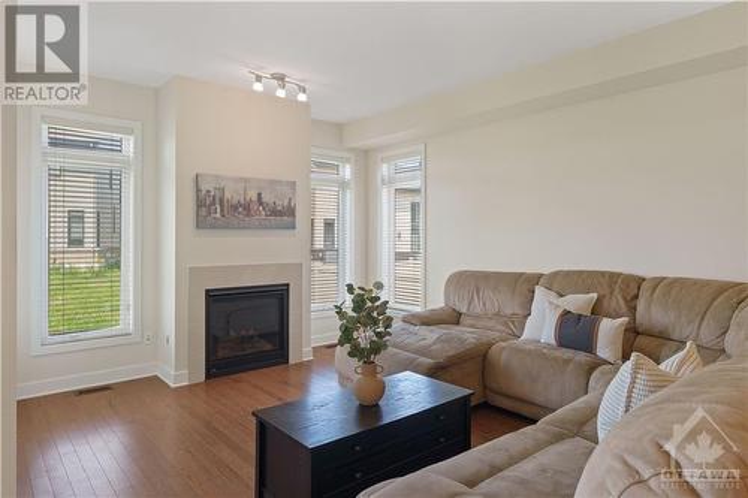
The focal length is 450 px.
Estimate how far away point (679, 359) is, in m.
1.729
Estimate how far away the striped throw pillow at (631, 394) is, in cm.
153.4
